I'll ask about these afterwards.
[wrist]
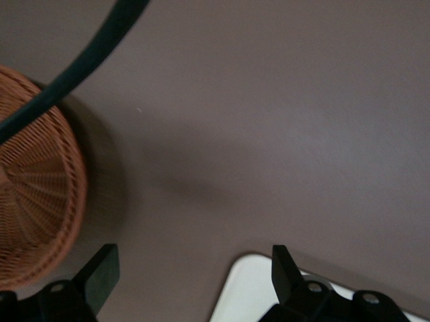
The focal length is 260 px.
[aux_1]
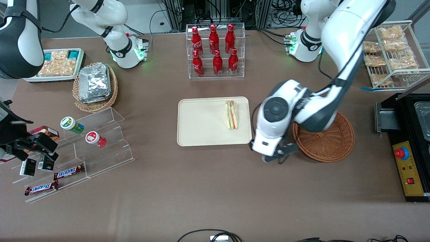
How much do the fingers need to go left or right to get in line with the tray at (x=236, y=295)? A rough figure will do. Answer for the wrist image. right by 0.04 meters
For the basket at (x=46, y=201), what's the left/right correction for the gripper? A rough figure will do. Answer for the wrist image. left by 0.22 meters
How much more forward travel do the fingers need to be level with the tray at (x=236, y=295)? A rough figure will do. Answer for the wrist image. approx. 0.17 meters
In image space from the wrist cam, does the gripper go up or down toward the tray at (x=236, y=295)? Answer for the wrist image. down
